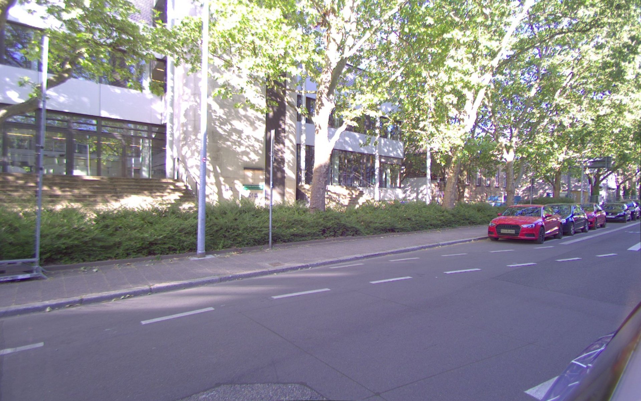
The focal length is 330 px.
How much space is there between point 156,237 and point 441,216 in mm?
12566

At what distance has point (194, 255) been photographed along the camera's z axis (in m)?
7.99

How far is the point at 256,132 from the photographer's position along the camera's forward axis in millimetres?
18152

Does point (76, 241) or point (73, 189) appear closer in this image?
point (76, 241)

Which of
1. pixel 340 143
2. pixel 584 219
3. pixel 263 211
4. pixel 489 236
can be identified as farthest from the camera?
pixel 340 143

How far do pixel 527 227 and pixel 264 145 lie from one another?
1294cm

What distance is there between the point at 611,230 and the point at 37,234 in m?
23.1

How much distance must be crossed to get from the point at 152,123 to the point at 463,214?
18.0m

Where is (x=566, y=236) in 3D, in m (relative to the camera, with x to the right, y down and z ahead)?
(10.58, 1.63, 14.00)

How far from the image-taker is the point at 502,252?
9.68 meters

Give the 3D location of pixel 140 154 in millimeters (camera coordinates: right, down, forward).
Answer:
(-10656, -2431, 20119)

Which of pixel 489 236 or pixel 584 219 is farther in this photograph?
pixel 584 219

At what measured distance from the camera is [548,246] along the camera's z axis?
1076 cm

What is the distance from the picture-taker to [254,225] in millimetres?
9545

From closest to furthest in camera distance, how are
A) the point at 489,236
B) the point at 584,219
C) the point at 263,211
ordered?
the point at 263,211
the point at 489,236
the point at 584,219

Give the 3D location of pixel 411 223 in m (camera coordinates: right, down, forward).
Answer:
(4.00, 1.10, 14.00)

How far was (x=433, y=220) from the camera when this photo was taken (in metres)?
15.1

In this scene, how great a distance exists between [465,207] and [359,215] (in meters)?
7.56

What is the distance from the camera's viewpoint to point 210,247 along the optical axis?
27.7ft

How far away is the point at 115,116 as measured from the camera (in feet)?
59.3

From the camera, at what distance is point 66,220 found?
22.9ft

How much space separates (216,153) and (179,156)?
1.97 m

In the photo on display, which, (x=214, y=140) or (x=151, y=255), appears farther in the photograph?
(x=214, y=140)
